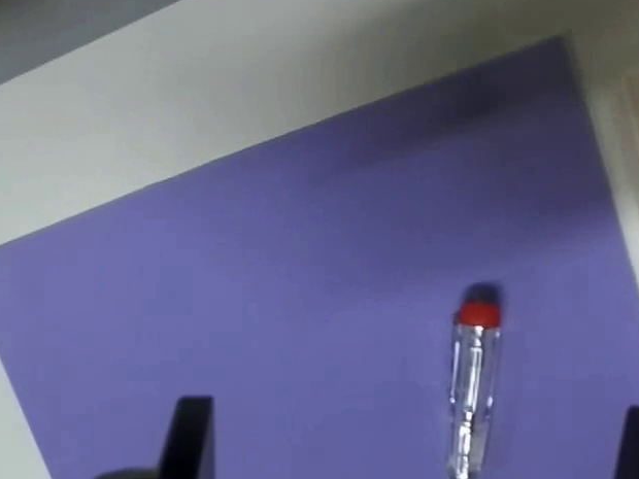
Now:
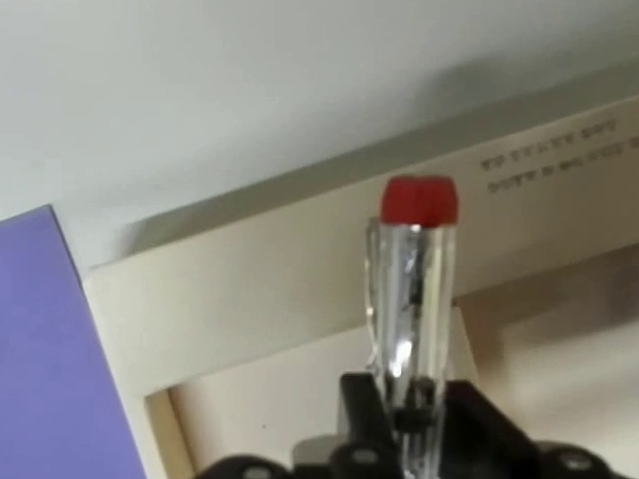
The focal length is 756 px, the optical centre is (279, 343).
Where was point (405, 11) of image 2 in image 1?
out of view
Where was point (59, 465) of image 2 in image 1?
[550, 251]
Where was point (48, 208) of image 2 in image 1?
[559, 38]
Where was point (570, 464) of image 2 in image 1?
on the gripper
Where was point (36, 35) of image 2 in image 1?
out of view
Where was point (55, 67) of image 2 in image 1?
out of view
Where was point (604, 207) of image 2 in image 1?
out of view
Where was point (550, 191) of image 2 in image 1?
out of view
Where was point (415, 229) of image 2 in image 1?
out of view
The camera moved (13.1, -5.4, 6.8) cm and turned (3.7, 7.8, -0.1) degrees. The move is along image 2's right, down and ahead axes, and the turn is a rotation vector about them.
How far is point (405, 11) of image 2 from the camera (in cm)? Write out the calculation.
In image 1: out of view, so can't triangulate
Depth ≈ 21.0 cm
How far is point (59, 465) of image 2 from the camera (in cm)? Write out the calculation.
In image 1: (550, 251)
Lens distortion: small
With the camera's turn undone = (550, 251) rotated by (-3.7, -7.8, 0.1) degrees = (438, 303)
Shift in x = 438 - 59 = 379 px
Pixels from centre = 438 - 279 = 159 px
Depth = (focal length × move right - pixels from centre × move ahead) / shift = (756 × 13.1 - 159 × 6.8) / 379 = (9903.6 - 1081.2) / 379 = 8822.4 / 379 = 23.3 cm
